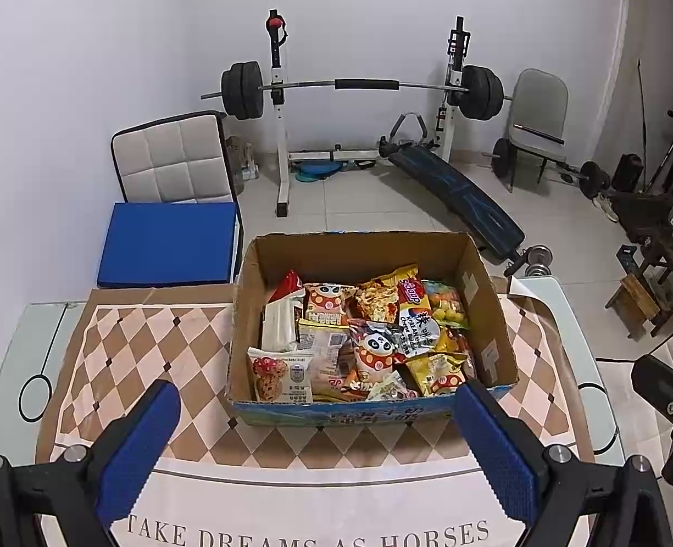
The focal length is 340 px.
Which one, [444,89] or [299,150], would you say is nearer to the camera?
[444,89]

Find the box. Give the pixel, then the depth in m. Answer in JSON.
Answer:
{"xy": [488, 306], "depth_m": 0.419}

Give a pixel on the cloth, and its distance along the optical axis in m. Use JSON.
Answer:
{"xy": [312, 541], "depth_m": 0.295}

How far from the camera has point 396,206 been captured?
185.5 cm

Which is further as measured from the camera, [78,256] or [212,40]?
[212,40]

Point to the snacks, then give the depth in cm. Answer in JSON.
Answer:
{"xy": [361, 339], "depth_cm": 41.1}

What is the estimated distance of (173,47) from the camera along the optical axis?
125.0cm

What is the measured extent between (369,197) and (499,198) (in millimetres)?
838

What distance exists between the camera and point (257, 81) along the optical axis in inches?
56.49

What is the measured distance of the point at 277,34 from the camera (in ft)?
4.33

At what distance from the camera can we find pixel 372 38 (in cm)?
153.5

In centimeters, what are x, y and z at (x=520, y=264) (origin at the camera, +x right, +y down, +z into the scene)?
(92.2, -4.9, 150.4)

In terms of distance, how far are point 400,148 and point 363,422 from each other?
1822mm

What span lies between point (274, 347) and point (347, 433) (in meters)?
0.14

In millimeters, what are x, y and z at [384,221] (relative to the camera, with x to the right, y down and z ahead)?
(256, -279, 1768)

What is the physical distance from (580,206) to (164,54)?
269.5cm

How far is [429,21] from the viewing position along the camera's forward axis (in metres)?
1.45

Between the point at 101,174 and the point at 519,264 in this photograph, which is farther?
the point at 519,264

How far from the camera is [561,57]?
1.49 meters

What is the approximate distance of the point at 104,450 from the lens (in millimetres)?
58
